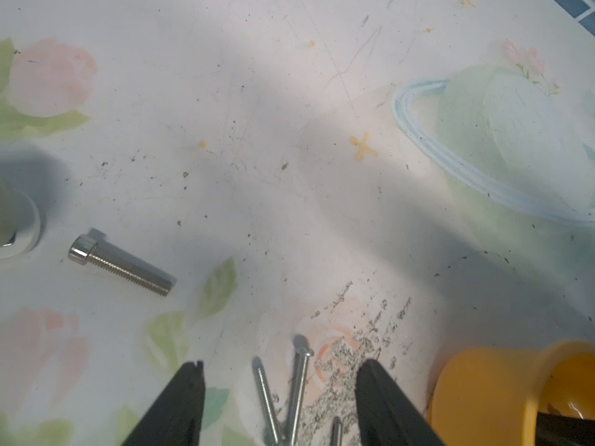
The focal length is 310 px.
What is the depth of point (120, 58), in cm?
17.8
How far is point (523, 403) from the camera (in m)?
0.13
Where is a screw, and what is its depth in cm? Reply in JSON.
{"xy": [85, 251], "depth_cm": 14.2}
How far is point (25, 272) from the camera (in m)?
0.14
